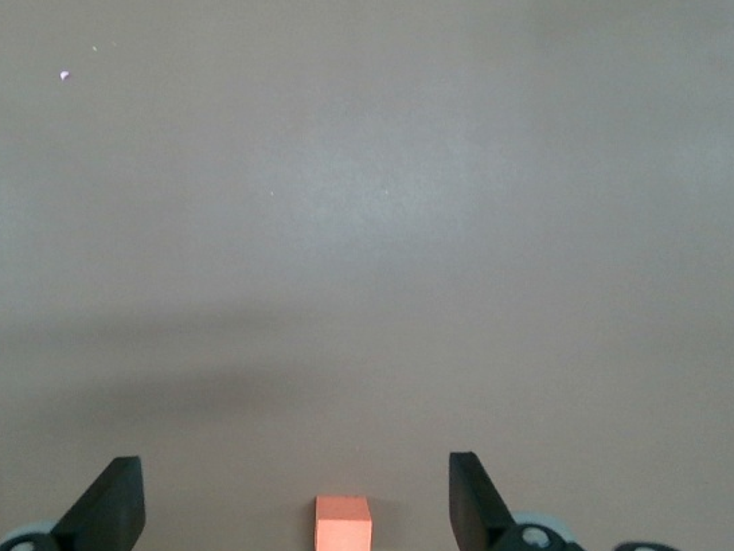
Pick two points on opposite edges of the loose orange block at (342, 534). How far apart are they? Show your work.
Physical span: about 6.6 cm
Endpoints: (313, 534), (371, 534)
Span in pixels = 371 - 313 = 58 px
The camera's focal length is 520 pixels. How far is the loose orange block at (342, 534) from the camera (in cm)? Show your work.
Distance = focal length * physical span / span in pixels = 520 * 6.6 / 58 = 59.2 cm
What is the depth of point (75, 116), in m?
0.594
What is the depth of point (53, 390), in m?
0.612
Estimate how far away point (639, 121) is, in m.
0.639
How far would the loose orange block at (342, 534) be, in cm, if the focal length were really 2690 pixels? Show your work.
Distance = focal length * physical span / span in pixels = 2690 * 6.6 / 58 = 306.1 cm
